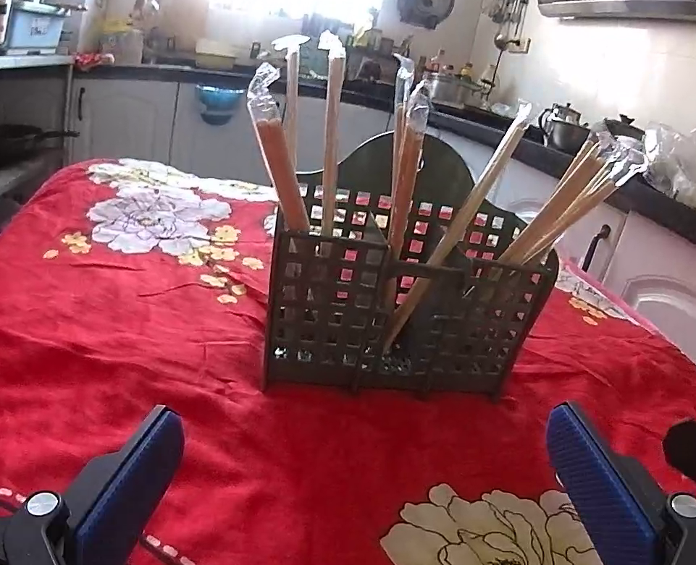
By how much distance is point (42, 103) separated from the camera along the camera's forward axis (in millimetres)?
1295

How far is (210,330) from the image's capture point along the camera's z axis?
310 millimetres

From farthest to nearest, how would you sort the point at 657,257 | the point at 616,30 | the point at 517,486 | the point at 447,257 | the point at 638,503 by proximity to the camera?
the point at 616,30 → the point at 657,257 → the point at 447,257 → the point at 517,486 → the point at 638,503

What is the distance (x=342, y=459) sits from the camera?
22.9cm

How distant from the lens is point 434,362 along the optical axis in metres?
0.29

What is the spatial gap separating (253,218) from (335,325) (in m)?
0.28

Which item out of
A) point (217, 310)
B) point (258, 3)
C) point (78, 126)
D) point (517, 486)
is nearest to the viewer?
point (517, 486)

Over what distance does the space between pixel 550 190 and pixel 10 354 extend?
2.973ft

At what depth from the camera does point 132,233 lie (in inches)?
17.00

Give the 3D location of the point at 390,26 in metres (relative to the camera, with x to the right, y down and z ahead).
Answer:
(0.209, -1.301, 1.995)

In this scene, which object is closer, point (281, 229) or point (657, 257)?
point (281, 229)

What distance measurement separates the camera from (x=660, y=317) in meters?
0.56

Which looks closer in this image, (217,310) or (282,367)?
(282,367)

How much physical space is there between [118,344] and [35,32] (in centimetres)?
140.4

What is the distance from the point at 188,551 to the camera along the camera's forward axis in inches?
6.22

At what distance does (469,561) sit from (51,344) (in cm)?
27.4

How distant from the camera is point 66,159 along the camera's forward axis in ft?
4.67

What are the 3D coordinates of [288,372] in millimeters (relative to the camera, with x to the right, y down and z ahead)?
(-38, 58, 280)

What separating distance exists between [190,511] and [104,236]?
32.9 cm

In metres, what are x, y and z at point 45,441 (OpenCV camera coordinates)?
(-0.160, 0.082, 0.185)

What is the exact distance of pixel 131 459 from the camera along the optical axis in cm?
8.2

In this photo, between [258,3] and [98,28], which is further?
[258,3]

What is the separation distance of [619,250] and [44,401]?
781 millimetres
